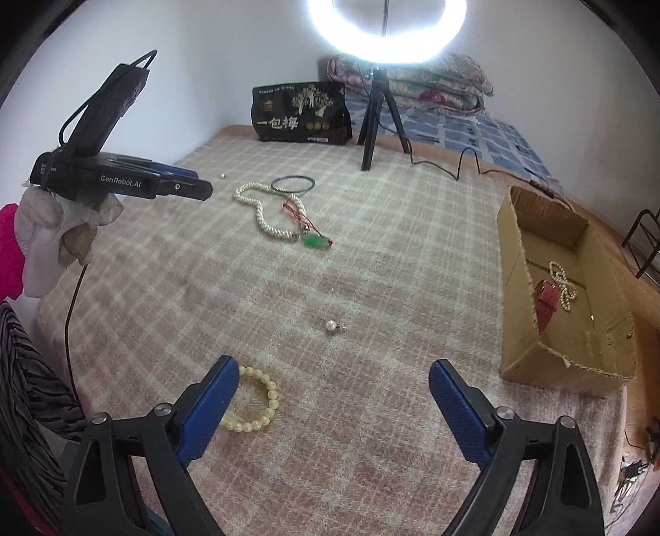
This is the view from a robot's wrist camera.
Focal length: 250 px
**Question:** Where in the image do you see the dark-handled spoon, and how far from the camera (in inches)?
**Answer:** no dark-handled spoon visible

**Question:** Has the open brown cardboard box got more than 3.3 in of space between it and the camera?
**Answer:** yes

